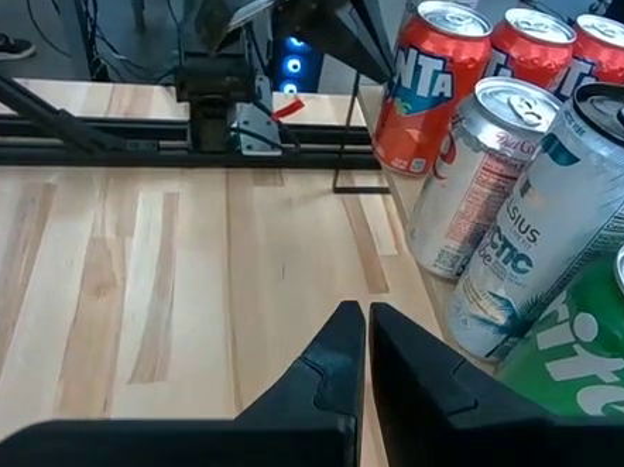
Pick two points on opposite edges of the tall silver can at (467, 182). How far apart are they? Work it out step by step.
True span ≈ 12.7 cm
Edge pixels: (422, 265), (522, 82)
Span in pixels = sqrt((522 - 422)^2 + (265 - 82)^2) = 209 px
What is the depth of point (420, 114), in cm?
34.0
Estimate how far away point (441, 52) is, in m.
0.306
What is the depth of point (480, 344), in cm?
26.4
